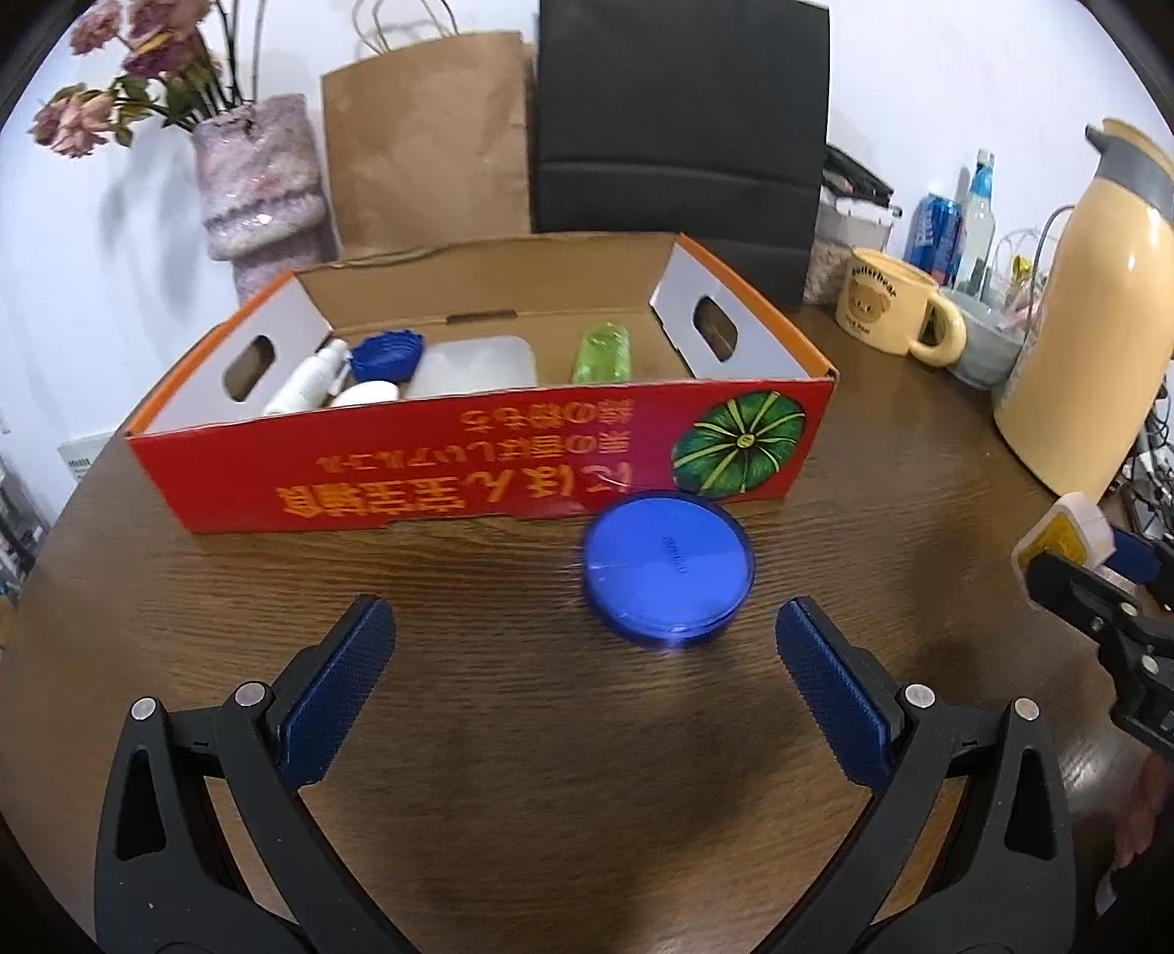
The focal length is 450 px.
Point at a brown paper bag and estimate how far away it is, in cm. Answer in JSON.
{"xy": [425, 124], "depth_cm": 29.7}
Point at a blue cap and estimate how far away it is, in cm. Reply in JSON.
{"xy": [666, 561], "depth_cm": 16.0}
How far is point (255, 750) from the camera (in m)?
0.045
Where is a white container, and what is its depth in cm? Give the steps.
Pixel: (499, 362)
Edge pixels: (415, 372), (534, 359)
Apparent span = √((534 − 415)² + (372 − 359)²) = 120 px
Actual span ≈ 6.2 cm
Depth = focal length × actual span ÷ apparent span = 450 × 6.2 ÷ 120 = 23.2 cm
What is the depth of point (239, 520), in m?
0.173
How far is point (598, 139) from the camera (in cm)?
29.0
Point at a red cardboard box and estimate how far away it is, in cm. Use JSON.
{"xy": [723, 405], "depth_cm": 16.0}
